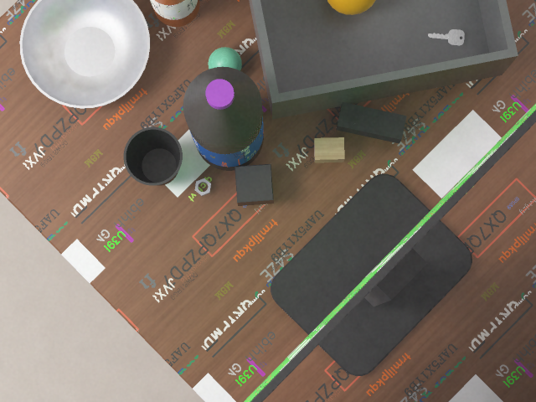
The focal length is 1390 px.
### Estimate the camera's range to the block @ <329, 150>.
5.7 ft

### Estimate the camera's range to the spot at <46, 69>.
5.8 ft

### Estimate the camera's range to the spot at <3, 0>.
8.8 ft

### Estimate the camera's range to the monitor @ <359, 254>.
5.7 ft

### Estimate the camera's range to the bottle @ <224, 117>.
4.9 ft

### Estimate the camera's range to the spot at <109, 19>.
5.9 ft

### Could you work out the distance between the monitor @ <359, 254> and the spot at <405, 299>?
0.3 ft

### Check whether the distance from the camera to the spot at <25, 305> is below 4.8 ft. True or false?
false

